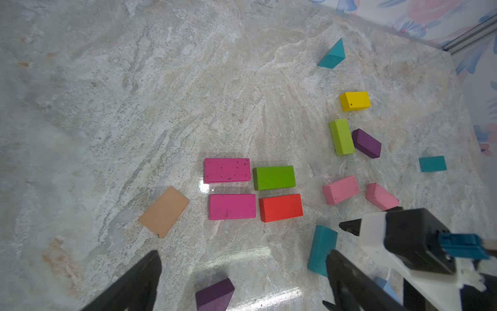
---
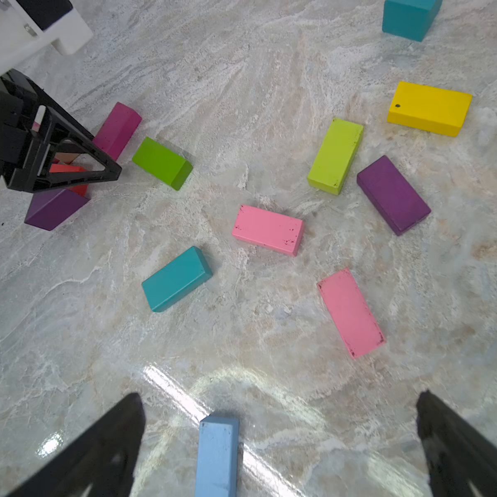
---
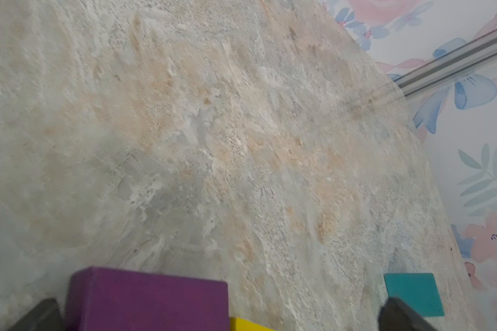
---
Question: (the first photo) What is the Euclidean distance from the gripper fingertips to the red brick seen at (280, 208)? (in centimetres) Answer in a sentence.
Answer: The distance separating the red brick seen at (280, 208) from the fingertips is 15.3 centimeters.

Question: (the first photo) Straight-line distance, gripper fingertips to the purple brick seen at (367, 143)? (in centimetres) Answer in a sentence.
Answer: The distance separating the purple brick seen at (367, 143) from the fingertips is 32.9 centimeters.

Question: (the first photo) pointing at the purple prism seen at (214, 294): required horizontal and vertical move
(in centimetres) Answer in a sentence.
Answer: The lateral and vertical move bringing the gripper in line with the purple prism seen at (214, 294) is 3.2 centimeters left and 12.0 centimeters down.

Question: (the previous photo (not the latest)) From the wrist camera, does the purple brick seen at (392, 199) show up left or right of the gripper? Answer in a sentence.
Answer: The lateral correction needed for the purple brick seen at (392, 199) is to the right.

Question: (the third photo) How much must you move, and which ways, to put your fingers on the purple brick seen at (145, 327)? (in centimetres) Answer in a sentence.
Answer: In gripper coordinates, the offset from the fingertips to the purple brick seen at (145, 327) is 2.4 centimeters left, 1.2 centimeters down and 0.3 centimeters forward.

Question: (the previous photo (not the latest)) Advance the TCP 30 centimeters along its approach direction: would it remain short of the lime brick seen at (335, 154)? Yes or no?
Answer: No.

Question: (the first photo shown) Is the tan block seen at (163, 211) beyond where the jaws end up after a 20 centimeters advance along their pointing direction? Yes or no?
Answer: No.

